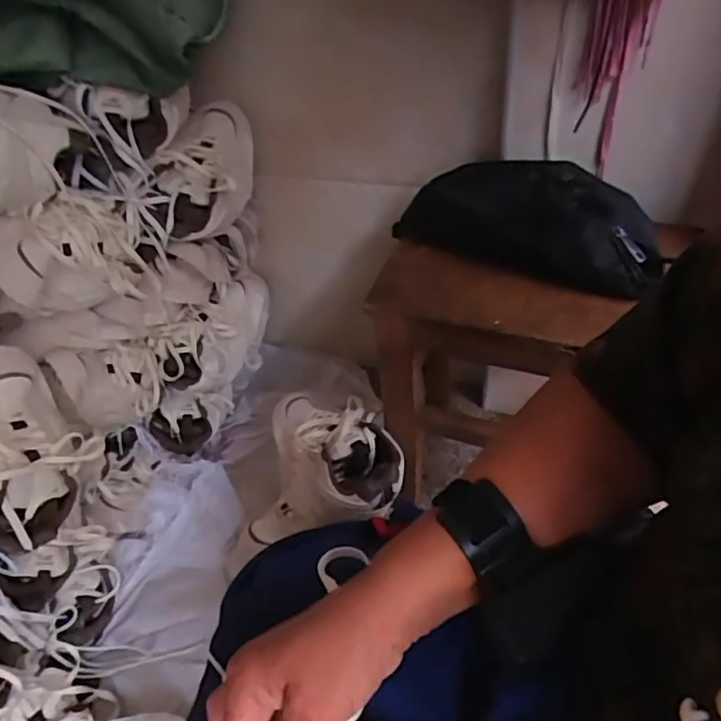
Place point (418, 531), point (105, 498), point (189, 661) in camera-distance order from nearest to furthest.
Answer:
point (418, 531) → point (189, 661) → point (105, 498)

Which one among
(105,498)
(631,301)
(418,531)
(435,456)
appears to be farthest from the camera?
(435,456)

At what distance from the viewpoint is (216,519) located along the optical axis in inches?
33.11

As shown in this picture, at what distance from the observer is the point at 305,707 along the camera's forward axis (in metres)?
0.280

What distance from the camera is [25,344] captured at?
755mm

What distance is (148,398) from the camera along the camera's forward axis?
0.827 meters

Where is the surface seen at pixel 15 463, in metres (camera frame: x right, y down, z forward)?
(-0.365, 0.109, 0.626)

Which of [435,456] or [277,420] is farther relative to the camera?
[435,456]

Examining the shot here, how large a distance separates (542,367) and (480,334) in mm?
74

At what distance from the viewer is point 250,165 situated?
89.0cm

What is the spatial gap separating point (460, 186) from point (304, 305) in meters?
0.521

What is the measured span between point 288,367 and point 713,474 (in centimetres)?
93.6

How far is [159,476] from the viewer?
0.844 meters

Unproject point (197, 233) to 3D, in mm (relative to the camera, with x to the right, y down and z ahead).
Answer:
(-215, -167, 779)

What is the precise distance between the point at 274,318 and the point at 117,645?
609 mm

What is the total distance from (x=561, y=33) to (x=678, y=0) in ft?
0.332

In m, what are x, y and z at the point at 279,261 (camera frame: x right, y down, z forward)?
(-0.139, -0.171, 1.018)

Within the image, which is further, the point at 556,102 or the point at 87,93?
the point at 87,93

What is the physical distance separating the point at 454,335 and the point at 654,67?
1.057 ft

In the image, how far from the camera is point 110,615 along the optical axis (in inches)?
31.17

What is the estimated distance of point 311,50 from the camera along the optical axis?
0.729 metres

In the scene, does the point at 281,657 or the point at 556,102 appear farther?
the point at 556,102

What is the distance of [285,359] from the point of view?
45.02 inches
